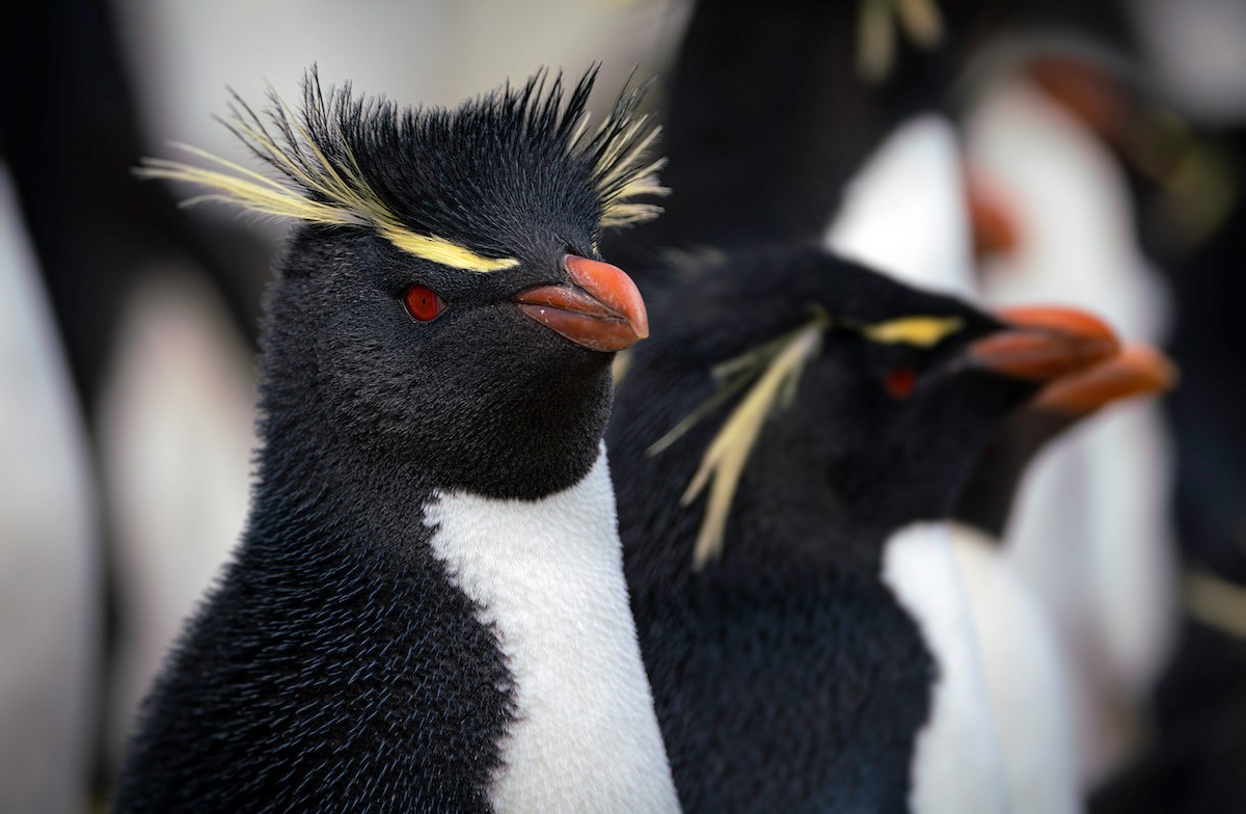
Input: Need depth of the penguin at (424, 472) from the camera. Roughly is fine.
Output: Maybe 60 centimeters.
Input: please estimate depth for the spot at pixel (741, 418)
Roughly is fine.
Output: Roughly 75 centimeters from the viewpoint.
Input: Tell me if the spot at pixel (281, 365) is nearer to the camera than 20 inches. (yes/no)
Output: No
